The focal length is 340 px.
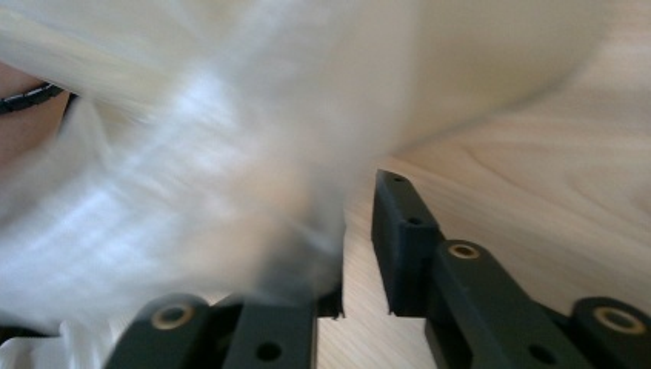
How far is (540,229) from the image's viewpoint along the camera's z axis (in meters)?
0.098

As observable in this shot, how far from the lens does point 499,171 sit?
0.363 feet

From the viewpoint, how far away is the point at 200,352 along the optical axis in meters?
0.055

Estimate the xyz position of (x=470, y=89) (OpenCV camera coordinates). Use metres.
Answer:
(0.051, -0.033, 0.118)

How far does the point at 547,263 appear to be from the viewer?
0.095 metres

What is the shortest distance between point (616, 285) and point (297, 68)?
156 millimetres

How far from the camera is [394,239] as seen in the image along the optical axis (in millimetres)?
77

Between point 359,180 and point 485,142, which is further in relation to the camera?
point 359,180

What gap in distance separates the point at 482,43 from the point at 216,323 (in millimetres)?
133

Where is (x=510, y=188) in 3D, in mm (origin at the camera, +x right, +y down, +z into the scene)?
(59, 1, 108)

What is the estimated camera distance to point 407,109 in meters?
0.140

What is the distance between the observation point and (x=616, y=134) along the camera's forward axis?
0.095 metres

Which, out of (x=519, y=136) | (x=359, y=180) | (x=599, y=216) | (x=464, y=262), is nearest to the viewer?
(x=464, y=262)

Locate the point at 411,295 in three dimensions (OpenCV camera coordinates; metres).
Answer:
(0.020, 0.026, 0.079)

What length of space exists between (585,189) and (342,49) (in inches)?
4.78

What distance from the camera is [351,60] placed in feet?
0.547

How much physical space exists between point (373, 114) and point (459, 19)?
5.1 cm

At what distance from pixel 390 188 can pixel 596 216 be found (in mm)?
57

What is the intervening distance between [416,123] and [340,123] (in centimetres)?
4.4

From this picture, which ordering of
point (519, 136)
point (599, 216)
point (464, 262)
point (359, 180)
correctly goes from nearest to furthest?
point (464, 262)
point (599, 216)
point (519, 136)
point (359, 180)

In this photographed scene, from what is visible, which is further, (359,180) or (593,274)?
(359,180)

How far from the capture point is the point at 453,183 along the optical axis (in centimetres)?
12.0
